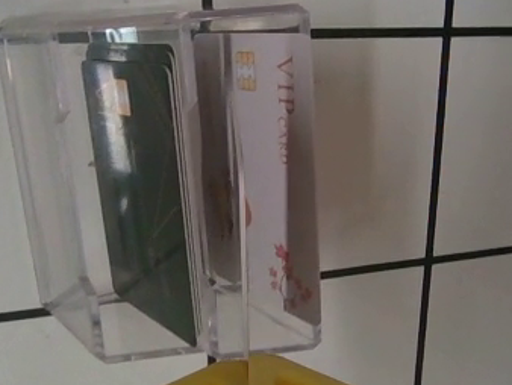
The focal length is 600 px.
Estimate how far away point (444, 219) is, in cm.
26.4
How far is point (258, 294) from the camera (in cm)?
19.6
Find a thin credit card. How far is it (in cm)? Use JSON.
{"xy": [131, 82], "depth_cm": 17.6}
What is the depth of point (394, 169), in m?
0.251
